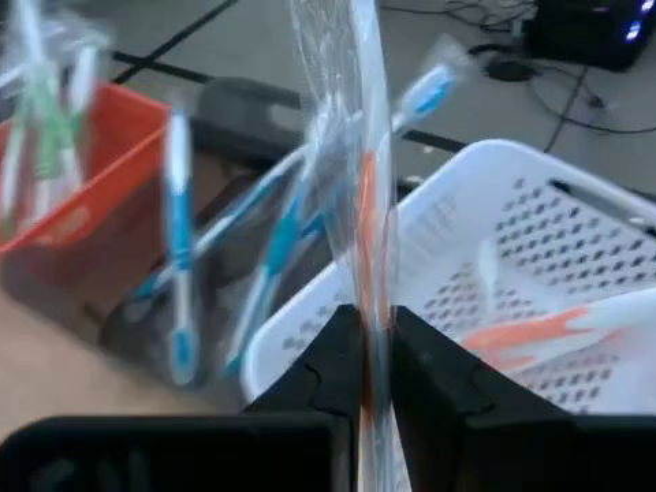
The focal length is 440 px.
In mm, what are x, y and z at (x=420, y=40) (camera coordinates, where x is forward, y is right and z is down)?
(2160, 451, -1008)

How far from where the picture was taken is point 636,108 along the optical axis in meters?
1.748

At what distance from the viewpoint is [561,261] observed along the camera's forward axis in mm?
253

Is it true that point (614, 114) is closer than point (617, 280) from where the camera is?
No

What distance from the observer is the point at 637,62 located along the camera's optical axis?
1954 mm

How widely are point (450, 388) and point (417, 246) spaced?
0.635 ft

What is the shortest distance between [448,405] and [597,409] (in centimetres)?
22.1

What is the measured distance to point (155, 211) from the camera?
32.7cm

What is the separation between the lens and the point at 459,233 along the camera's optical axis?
0.911ft

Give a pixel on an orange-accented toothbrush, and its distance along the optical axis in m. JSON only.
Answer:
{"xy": [599, 321], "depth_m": 0.227}

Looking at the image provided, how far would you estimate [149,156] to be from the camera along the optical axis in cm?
30.5

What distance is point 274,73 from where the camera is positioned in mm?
2012

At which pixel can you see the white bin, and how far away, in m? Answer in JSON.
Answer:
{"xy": [544, 260], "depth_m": 0.261}

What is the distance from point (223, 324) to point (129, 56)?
231.2 cm

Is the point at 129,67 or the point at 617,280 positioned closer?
the point at 617,280

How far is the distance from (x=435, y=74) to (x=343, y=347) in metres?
0.196

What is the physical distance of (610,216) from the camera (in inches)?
8.75

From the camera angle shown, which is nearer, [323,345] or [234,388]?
[323,345]

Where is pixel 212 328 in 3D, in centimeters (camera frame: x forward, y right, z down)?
(25.6, -6.7, 4.8)
